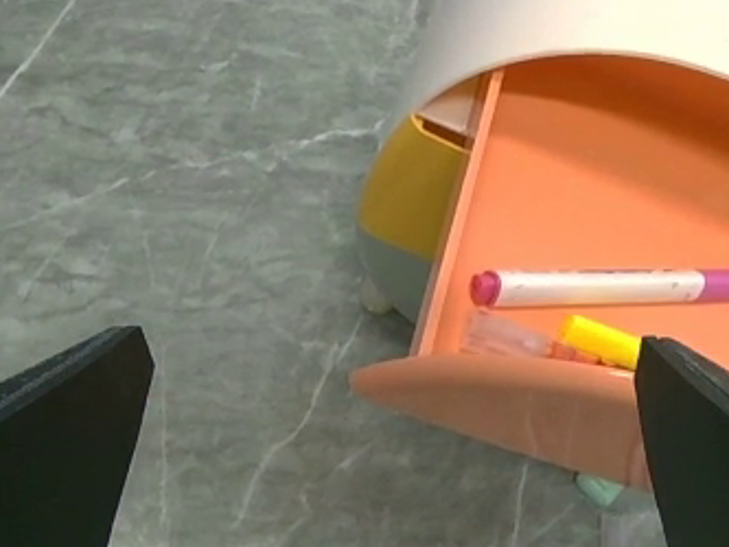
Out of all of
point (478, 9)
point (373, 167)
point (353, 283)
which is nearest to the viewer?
point (478, 9)

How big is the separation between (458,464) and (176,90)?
274 mm

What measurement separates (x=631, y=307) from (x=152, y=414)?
0.789ft

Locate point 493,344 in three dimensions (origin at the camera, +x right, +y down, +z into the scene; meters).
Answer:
(0.044, 0.024, 0.288)

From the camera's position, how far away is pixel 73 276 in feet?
1.479

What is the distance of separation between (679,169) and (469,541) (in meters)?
0.221

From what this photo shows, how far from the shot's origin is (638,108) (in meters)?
0.357

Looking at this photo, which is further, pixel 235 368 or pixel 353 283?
pixel 353 283

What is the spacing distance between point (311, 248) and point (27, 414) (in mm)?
390

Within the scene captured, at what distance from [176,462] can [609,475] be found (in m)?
0.225

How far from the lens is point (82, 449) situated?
12.5 centimetres

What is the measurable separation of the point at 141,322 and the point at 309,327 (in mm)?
88

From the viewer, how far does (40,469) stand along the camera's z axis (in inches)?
4.45

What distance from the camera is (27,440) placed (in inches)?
4.28

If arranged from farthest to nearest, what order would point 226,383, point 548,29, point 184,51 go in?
point 184,51
point 226,383
point 548,29

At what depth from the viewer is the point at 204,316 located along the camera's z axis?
461mm

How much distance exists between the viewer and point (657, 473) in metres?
0.134

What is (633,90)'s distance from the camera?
0.358 metres

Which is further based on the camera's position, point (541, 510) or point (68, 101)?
point (68, 101)

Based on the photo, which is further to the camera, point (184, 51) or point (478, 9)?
point (184, 51)

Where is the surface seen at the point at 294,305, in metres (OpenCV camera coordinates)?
(-0.038, 0.017, 0.478)

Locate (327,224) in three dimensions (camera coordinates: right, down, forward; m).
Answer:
(-0.021, -0.029, 0.507)

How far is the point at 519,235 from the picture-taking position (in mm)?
317
